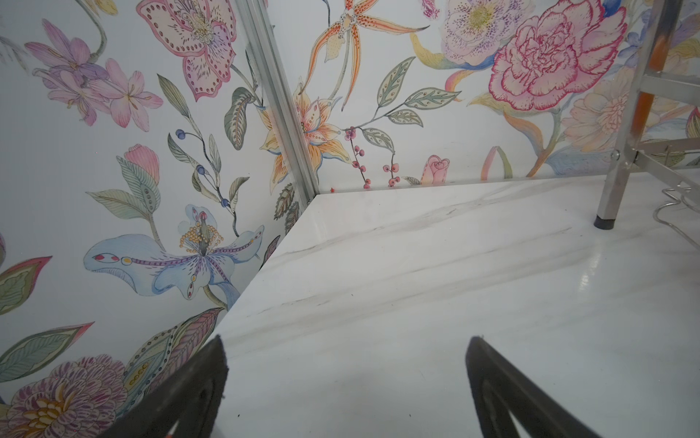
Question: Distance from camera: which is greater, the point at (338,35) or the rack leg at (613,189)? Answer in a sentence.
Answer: The point at (338,35) sits farther back.

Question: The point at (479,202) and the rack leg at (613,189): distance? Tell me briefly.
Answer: Around 0.142 metres, point to point.

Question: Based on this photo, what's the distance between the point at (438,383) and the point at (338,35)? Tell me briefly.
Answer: approx 0.477 metres

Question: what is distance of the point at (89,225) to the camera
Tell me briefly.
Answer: Close to 0.238 metres.

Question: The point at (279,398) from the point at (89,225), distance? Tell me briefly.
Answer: About 0.237 metres.

